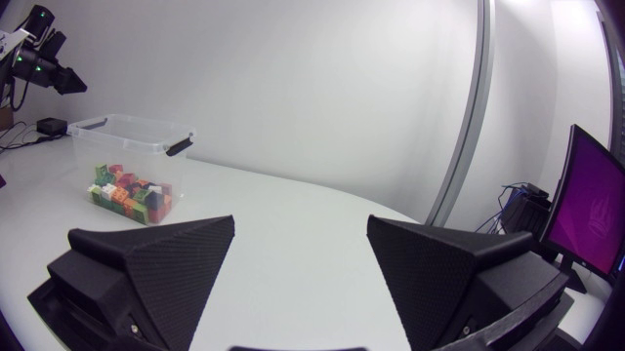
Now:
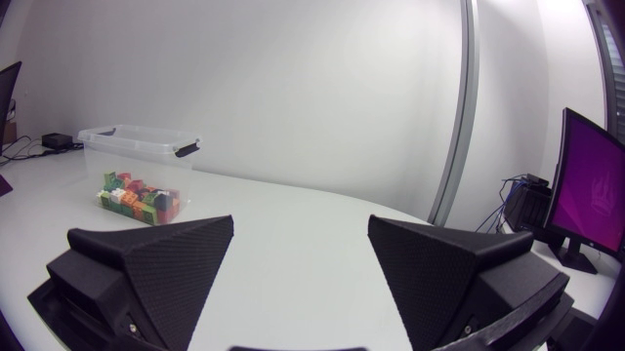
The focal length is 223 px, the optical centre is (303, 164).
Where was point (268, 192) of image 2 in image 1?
[264, 186]
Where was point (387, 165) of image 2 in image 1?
[388, 162]
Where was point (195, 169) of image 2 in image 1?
[190, 157]
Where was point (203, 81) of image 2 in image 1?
[201, 67]
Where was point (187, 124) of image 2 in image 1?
[184, 111]
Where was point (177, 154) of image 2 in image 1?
[168, 153]
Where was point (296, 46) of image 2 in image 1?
[301, 33]
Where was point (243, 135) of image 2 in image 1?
[241, 124]
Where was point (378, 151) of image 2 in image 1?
[380, 148]
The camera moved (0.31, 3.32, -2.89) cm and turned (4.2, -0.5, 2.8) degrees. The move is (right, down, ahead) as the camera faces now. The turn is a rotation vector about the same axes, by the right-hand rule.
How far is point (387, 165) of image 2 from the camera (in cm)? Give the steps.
In image 1: (388, 162)
Lens distortion: small
With the camera's turn undone = (388, 162) rotated by (-4.2, 0.5, -2.8) degrees = (391, 174)
Disparity in y = 174 - 165 = 9 px, too small to triangulate
Estimated depth ≈ 83.2 cm
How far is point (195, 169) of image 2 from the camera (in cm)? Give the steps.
In image 1: (190, 157)
Lens distortion: too large to triangulate
Estimated depth ≈ 78.4 cm
